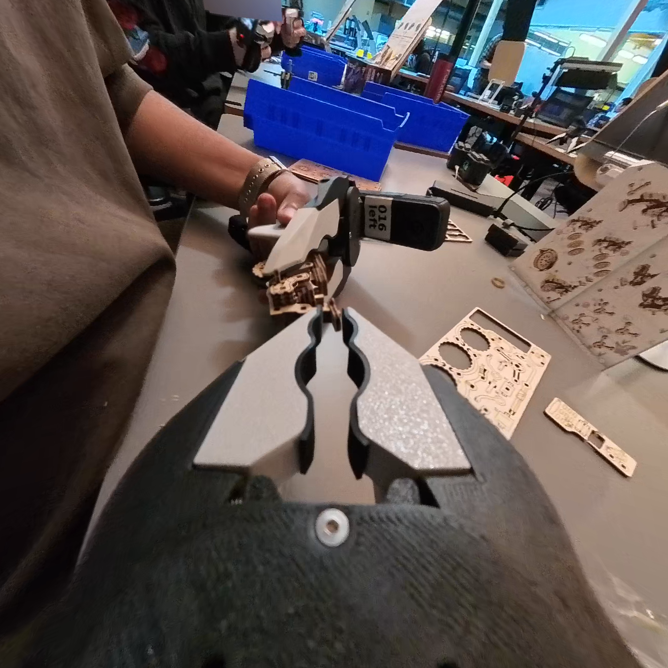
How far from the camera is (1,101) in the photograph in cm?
13.3

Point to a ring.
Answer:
(498, 281)

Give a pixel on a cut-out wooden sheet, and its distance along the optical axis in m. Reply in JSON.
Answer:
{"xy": [484, 372], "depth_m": 0.260}

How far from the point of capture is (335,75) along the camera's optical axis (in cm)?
134.0

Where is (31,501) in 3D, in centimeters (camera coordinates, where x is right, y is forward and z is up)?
(-13.4, 12.4, -7.4)

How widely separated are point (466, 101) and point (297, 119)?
249.8 centimetres

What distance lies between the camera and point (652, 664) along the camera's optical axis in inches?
5.65

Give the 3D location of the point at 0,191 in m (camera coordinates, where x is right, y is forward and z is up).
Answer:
(-0.146, 0.122, 0.062)

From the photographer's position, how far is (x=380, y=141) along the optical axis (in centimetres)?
50.2

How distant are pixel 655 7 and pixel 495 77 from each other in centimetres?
463.2

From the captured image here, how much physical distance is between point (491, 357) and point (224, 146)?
0.35m

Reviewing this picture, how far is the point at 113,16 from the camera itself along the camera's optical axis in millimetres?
250

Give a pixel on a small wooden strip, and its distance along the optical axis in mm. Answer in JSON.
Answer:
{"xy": [589, 436], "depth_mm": 237}

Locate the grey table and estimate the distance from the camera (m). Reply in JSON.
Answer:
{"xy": [397, 274], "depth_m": 0.350}

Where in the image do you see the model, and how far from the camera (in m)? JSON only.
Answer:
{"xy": [293, 289], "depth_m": 0.156}

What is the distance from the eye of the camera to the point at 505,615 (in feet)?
0.13

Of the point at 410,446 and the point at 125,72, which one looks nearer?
the point at 410,446

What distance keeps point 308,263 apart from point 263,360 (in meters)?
0.10

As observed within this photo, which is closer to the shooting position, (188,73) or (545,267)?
(545,267)

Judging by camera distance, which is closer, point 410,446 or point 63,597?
point 410,446

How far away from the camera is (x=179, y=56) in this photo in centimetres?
76.5

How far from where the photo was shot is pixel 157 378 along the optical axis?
0.630 feet

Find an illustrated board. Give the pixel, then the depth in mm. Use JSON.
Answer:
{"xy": [607, 264], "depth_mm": 317}
